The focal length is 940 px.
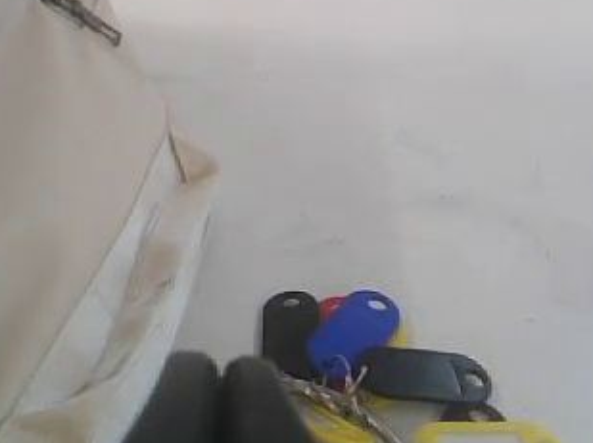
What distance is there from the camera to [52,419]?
0.277 meters

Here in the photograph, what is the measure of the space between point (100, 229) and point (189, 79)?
0.629 feet

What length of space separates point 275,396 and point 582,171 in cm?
37.1

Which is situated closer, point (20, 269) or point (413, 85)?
point (20, 269)

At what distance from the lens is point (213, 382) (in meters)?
0.107

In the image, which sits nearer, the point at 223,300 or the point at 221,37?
the point at 223,300

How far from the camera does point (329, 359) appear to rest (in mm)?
336

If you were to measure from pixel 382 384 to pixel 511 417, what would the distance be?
45 mm

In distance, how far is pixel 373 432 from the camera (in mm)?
318

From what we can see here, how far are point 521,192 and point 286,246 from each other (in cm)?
11.2

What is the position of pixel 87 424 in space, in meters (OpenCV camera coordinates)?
(-0.061, 0.060, 0.277)

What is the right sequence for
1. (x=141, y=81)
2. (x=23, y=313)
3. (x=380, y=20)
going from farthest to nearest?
(x=380, y=20) → (x=141, y=81) → (x=23, y=313)

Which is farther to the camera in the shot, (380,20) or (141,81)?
(380,20)

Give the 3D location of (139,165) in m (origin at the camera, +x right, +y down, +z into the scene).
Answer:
(-0.061, -0.022, 0.362)

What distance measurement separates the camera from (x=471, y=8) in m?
0.576

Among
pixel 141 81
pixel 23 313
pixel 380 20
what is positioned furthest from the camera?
pixel 380 20

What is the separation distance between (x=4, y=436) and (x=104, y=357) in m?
0.041

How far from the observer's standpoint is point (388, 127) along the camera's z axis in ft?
1.551

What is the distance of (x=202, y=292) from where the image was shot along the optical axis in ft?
1.236

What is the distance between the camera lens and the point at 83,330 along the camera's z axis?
30.2 cm

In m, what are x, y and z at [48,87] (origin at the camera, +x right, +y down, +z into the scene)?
(-0.092, -0.050, 0.343)

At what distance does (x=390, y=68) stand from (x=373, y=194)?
115 mm

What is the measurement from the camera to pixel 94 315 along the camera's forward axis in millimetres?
308
